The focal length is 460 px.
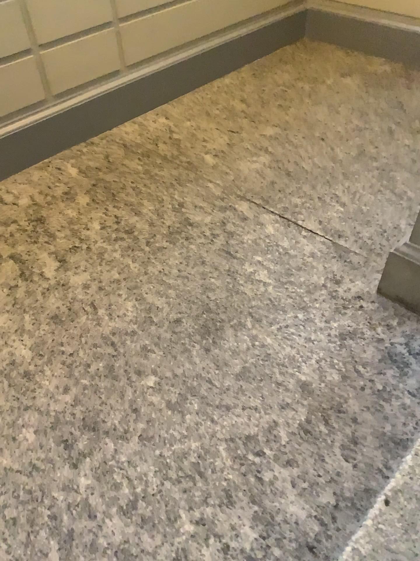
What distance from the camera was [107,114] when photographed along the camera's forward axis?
3.26 metres

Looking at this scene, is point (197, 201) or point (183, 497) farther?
point (197, 201)

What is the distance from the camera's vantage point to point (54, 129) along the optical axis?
301cm

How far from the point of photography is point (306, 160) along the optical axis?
2.97 metres

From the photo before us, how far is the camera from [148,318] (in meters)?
2.08

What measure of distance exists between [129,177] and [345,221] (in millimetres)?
1332

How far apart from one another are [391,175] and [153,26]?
1.94 m

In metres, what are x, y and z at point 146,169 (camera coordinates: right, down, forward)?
(-0.40, -0.67, 2.96)

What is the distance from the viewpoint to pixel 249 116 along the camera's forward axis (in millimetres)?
3432

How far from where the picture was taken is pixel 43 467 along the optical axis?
1619 mm

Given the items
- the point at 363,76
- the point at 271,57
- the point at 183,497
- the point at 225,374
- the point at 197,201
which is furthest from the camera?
the point at 271,57

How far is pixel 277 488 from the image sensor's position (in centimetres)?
154

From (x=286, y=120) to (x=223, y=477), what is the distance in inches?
102

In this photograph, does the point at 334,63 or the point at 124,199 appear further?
the point at 334,63

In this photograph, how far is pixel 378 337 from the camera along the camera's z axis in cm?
196

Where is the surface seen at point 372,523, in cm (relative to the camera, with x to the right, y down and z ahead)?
(46, 71, 133)

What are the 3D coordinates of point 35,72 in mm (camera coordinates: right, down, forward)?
(-1048, -1215, 2797)

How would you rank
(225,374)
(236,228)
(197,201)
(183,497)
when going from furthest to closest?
1. (197,201)
2. (236,228)
3. (225,374)
4. (183,497)

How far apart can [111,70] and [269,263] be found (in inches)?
73.1

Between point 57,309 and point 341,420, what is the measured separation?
1.32 metres

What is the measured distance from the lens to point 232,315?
2.07m

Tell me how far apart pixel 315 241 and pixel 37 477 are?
5.43 feet
